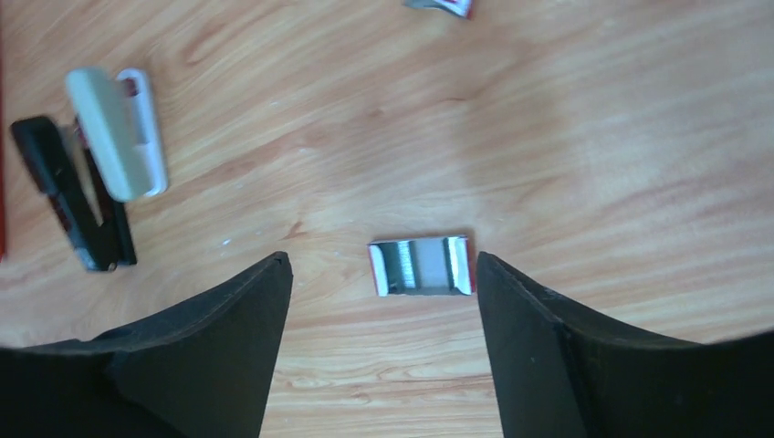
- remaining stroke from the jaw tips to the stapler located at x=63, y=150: 17.4 cm
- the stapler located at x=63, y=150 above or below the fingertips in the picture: Above
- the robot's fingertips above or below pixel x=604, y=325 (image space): Above
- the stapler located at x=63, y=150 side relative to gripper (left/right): Left
